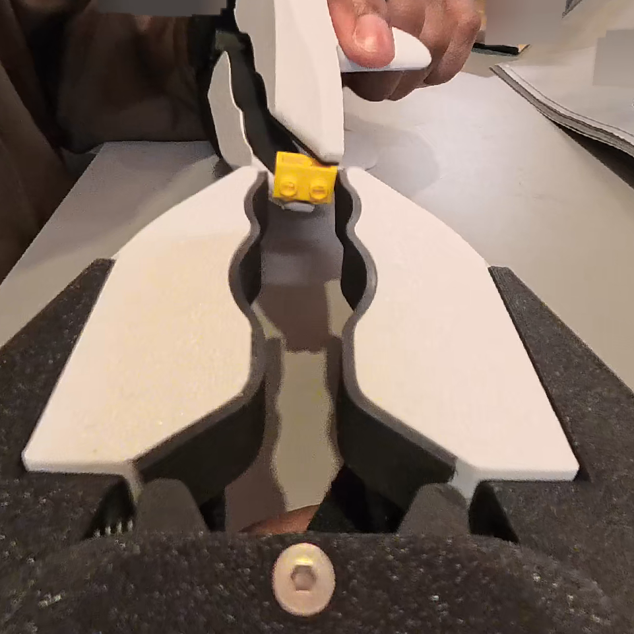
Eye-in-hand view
- Of the point at 413,436 and the point at 627,143, which lies nearer to the camera?
- the point at 413,436
- Let me know the depth of the point at 629,472.
- 2.7 inches
- How much farther from the camera is the point at 54,132 than the point at 448,74?
- 5.1 inches
